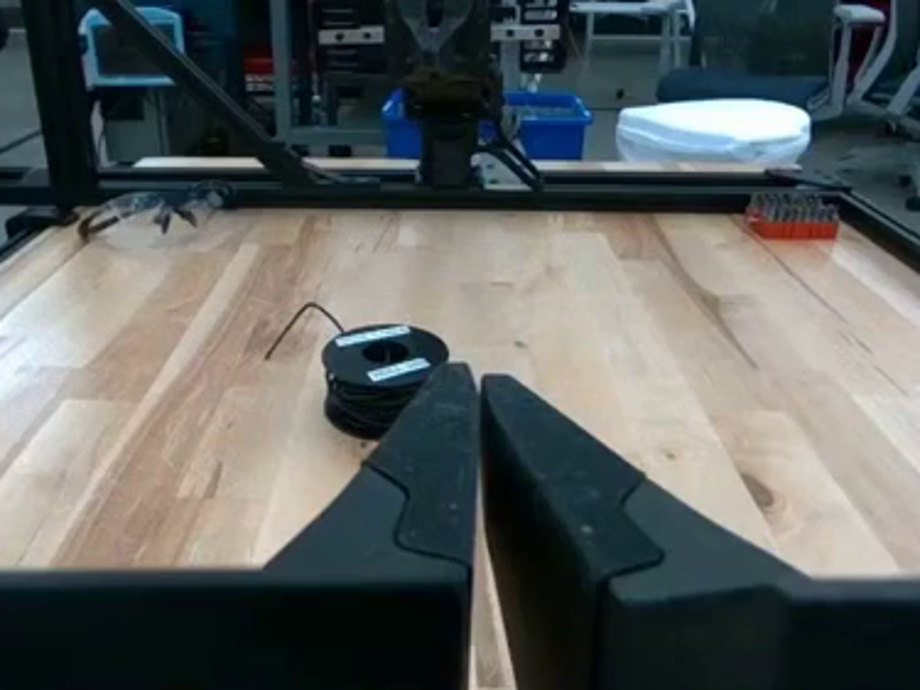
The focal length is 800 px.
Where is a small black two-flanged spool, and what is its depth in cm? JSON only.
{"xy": [386, 357], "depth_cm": 43.0}
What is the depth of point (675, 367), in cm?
47.6
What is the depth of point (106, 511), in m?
0.354
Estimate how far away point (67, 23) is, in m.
0.709
